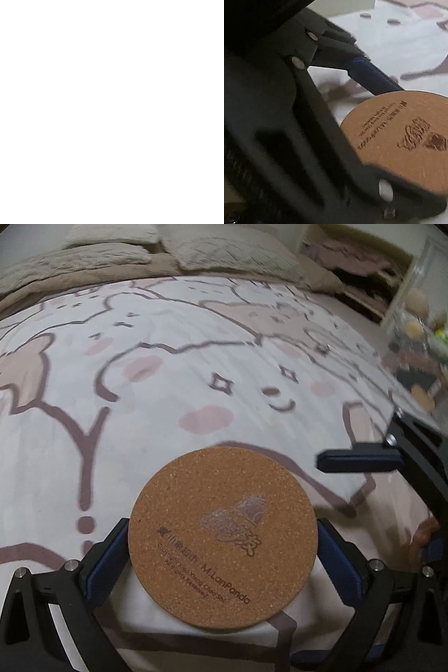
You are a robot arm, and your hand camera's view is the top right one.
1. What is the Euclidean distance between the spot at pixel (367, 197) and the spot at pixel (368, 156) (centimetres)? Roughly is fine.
About 6 centimeters
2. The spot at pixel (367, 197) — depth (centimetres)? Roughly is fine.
About 7 centimeters
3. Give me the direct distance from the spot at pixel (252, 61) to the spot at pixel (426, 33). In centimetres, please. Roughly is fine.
About 27 centimeters
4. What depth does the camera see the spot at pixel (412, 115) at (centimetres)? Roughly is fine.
About 14 centimeters
